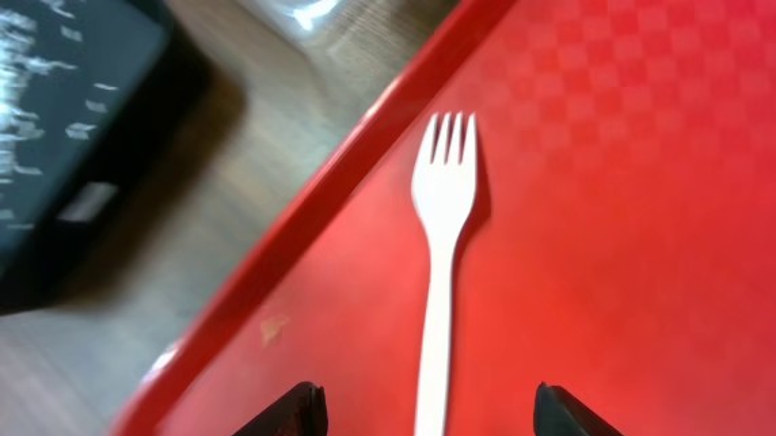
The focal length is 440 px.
What forward distance along the approach axis separates the fingertips from the red tray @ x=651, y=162? (Unit: cm) -> ~12.3 cm
how far till the fingertips are even with the plain white fork
(Unit: cm) -> ~10.1 cm
Check whether the end effector's approach axis comes within 4.8 cm of the plain white fork. Answer yes or no. -> yes
How big is the sideways gap from the hand to the red tray, and which way? (Unit: cm) -> right by 9.9 cm
Up or down relative to the camera picture to get the arm pointing at the red tray? -> up
